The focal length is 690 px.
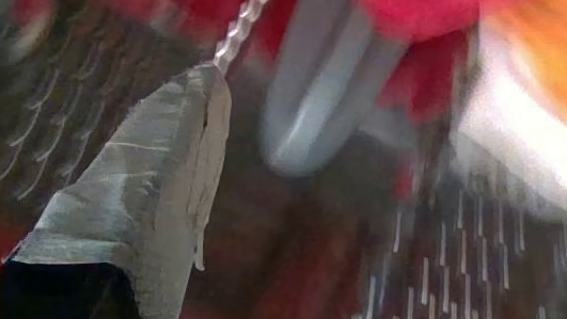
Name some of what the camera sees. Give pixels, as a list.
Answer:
- grey drum paddle [324, 72]

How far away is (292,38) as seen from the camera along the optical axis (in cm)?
33.5

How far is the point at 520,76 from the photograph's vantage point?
31.7 centimetres

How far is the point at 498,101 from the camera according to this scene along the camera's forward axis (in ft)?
1.076

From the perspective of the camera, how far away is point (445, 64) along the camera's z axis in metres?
0.338

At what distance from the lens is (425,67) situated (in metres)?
0.338
